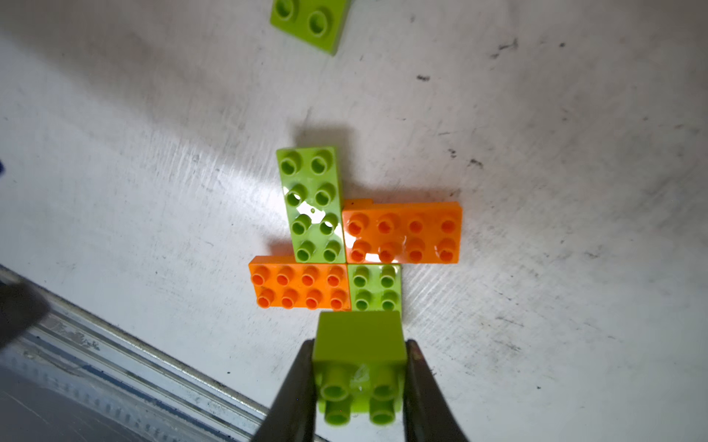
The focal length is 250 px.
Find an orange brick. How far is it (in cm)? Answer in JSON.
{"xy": [406, 234], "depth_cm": 13.9}
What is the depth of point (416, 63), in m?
0.127
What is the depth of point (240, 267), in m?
0.181
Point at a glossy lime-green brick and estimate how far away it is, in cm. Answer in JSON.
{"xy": [360, 360], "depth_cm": 8.3}
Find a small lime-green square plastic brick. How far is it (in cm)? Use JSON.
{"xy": [374, 280], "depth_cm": 15.2}
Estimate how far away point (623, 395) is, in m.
0.190
